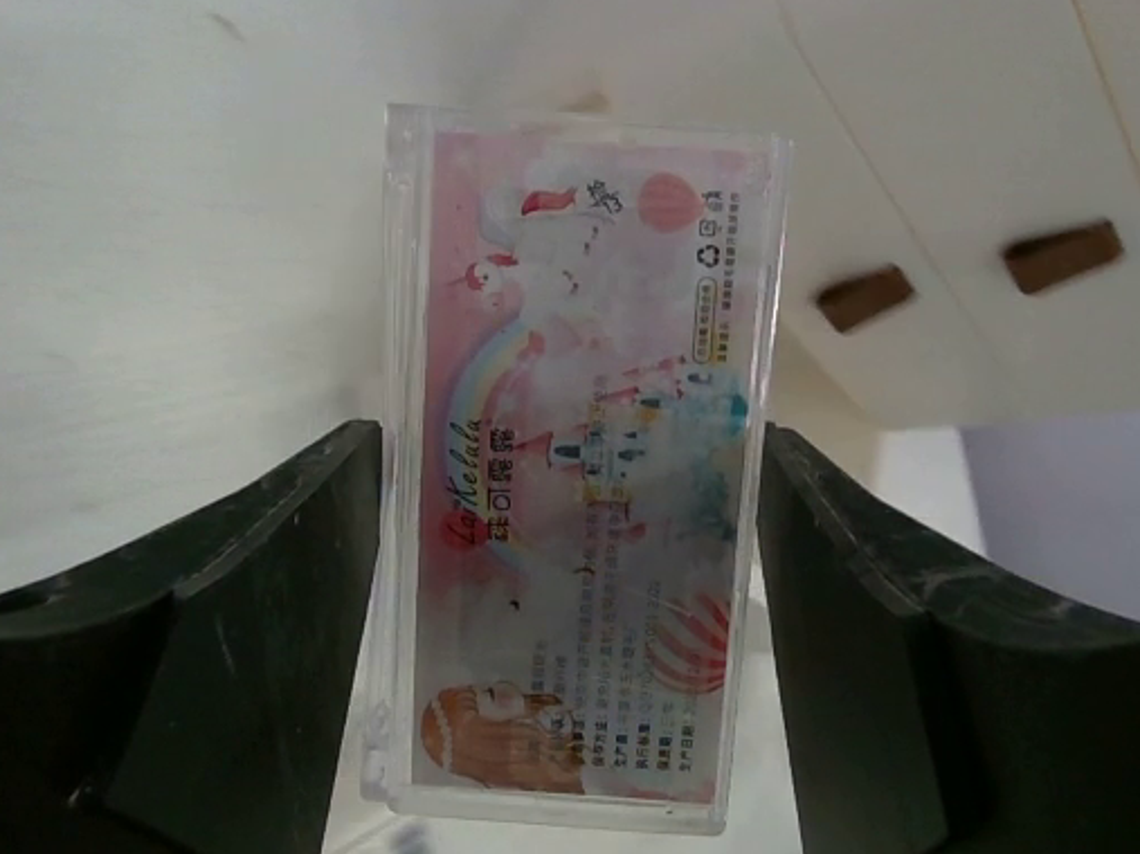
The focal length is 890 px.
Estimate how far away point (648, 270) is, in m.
0.131
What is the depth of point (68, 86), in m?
0.260
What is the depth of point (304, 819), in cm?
10.8
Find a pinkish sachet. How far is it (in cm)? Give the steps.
Location: (576, 565)
Edges: (543, 823), (591, 122)
Size in pixels = √((591 - 543)² + (823 - 122)²) = 703 px
Actual size ≈ 11.0 cm
Depth = focal length × actual size / size in pixels = 890 × 11.0 / 703 = 13.9 cm
